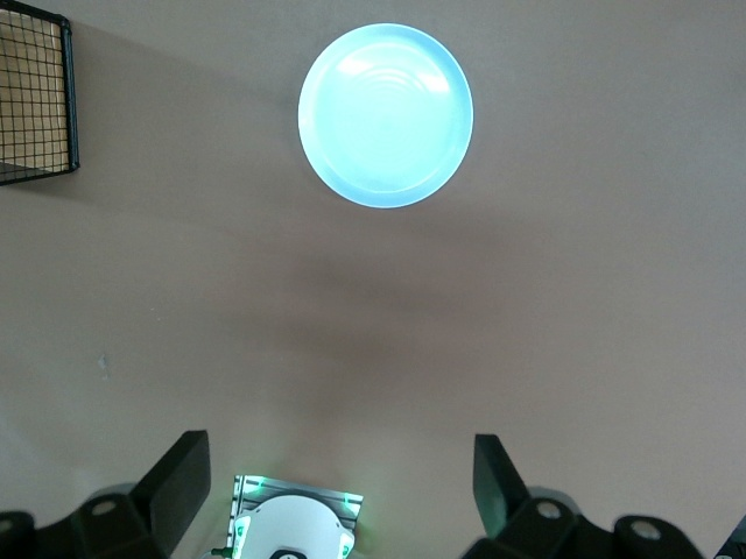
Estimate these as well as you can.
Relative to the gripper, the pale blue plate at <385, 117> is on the right.
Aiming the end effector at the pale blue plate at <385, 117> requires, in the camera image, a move up.
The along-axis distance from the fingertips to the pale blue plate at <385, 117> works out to 14in.
